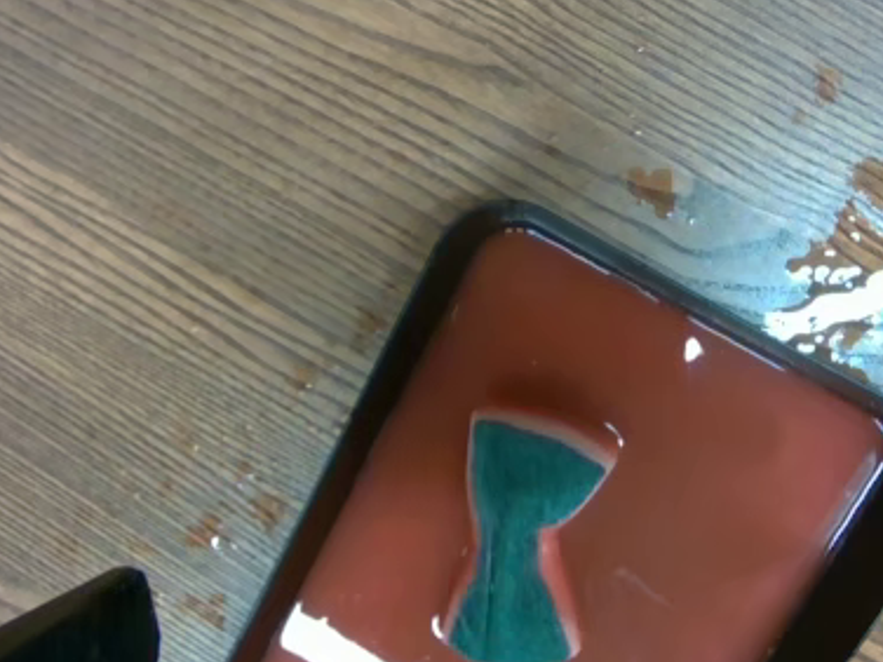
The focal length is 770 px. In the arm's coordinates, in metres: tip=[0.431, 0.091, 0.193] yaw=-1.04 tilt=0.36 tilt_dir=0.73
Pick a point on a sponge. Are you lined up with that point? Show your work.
Sponge: at (541, 458)
Going straight down, the gripper lands at: (562, 380)
Error right in the image ~ -0.006 m
Error up in the image ~ -0.023 m
Image right, in the arm's axes = (cos(yaw), sin(yaw)) = (cos(-1.04), sin(-1.04)) = (0.506, -0.862)
Image up, in the arm's axes = (-sin(yaw), cos(yaw)) = (0.862, 0.506)
Move = error right * image right + error up * image up = -0.006 * (0.506, -0.862) + (-0.023) * (0.862, 0.506) = (-0.023, -0.006) m
Goal = tip + move = (0.431, 0.091) + (-0.023, -0.006) = (0.408, 0.085) m
Length of the move = sqrt((-0.023)**2 + (-0.006)**2) = 0.024 m
Lined up (within 0.02 m)? 0.024 >= 0.02, so no
